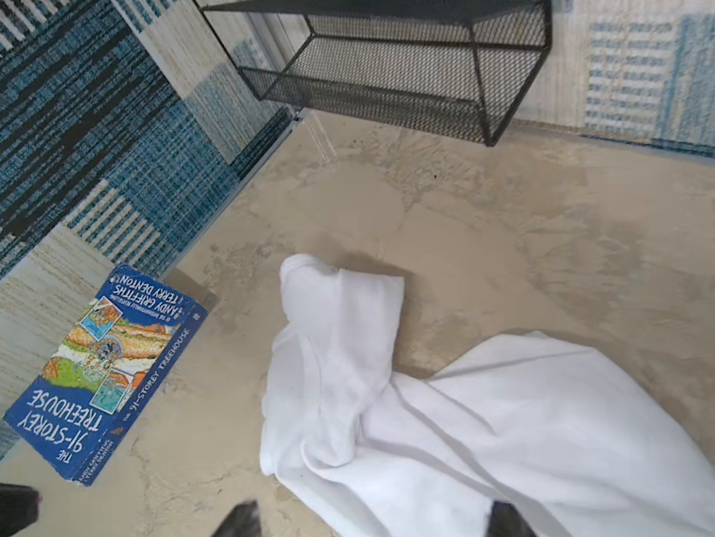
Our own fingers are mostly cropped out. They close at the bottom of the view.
how much further does the gripper need to advance to be level with the cloth at (533, 426)
Use m. Round it. Answer: 0.17 m.
How far is the cloth at (533, 426) displaced sideways from the gripper fingers? Use m. Round it. Answer: 0.12 m to the right.
